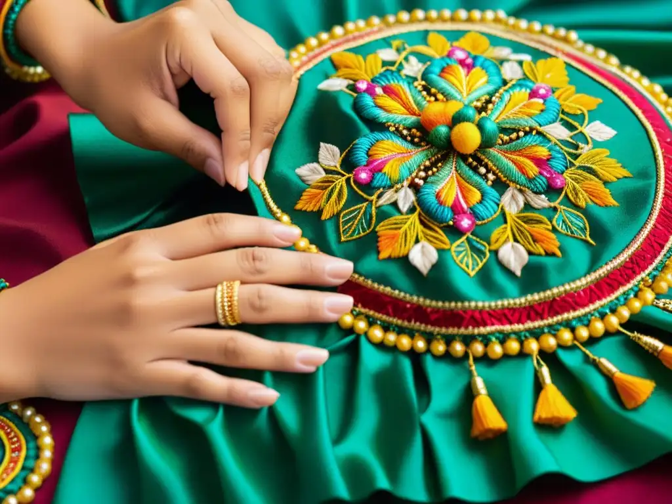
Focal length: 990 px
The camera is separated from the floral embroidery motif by 45.5 centimetres.
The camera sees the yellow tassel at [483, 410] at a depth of 40.9 centimetres.
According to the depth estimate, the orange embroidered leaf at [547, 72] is 50.1 centimetres from the camera.
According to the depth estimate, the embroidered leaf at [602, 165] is 45.9 centimetres from the camera.
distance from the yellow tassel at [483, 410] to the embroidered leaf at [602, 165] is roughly 13.3 centimetres
